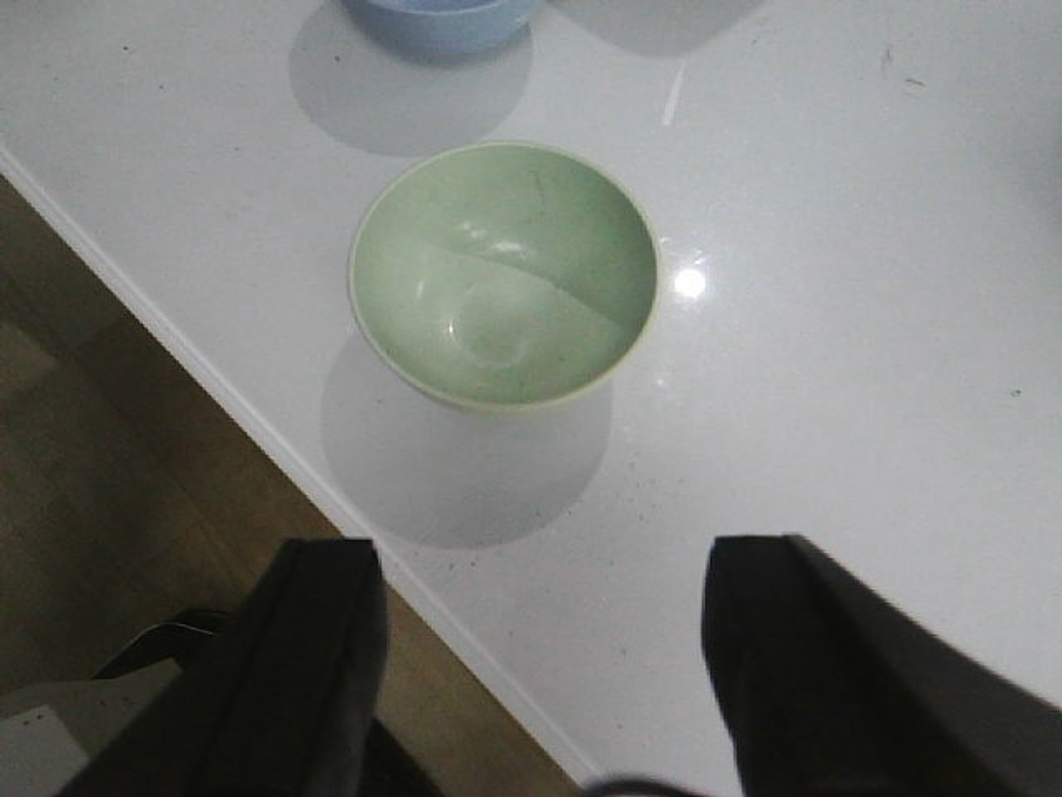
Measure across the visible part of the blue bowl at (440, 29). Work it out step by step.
Actual size: about 8.3 cm
Edge pixels: (365, 28), (521, 28)
Apparent size = 521 - 365 = 156 px
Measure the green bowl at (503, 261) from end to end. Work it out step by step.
Actual size: about 12.7 cm
Edge pixels: (349, 276), (656, 276)
Apparent size = 656 - 349 = 307 px
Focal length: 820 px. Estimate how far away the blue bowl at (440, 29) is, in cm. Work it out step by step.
Distance from the camera = focal length * actual size / apparent size = 820 * 8.3 / 156 = 43.6 cm
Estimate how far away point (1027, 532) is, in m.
0.367
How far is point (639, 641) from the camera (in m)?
0.345
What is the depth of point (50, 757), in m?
0.609
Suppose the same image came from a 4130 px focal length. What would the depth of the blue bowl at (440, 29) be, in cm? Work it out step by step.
Distance from the camera = focal length * actual size / apparent size = 4130 * 8.3 / 156 = 219.7 cm
